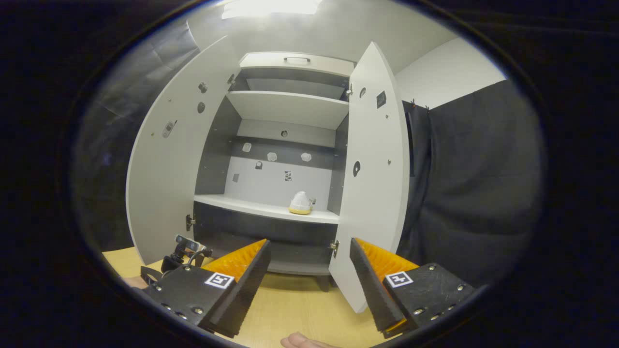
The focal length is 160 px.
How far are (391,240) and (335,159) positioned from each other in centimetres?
54.5

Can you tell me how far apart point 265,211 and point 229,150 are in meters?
0.431

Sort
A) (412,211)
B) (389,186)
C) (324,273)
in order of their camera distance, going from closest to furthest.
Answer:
(389,186), (324,273), (412,211)

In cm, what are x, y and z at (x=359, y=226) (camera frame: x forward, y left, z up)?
(30.3, -10.4, -11.8)

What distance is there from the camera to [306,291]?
407 millimetres

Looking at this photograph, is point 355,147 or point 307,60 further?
point 307,60

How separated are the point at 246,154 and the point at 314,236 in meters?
0.548

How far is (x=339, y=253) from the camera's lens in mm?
368

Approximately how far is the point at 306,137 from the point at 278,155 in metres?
0.171

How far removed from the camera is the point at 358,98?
0.399m

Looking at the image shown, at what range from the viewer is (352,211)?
1.148ft

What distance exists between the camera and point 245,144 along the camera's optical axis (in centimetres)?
70.3

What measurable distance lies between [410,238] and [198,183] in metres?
1.360

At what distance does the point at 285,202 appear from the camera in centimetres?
71.4

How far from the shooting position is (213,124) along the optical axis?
44.7 cm

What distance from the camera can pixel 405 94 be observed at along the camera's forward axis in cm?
134.4

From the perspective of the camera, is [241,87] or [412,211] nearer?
[241,87]

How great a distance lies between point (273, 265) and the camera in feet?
1.327

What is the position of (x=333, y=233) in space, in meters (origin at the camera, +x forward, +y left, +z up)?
(0.484, -0.080, -0.213)

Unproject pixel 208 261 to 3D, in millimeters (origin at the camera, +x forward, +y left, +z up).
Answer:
(451, 424, -399)

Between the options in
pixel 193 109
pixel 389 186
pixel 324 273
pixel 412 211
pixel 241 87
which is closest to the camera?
pixel 389 186

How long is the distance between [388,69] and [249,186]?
730mm

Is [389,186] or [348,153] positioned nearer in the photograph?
[389,186]
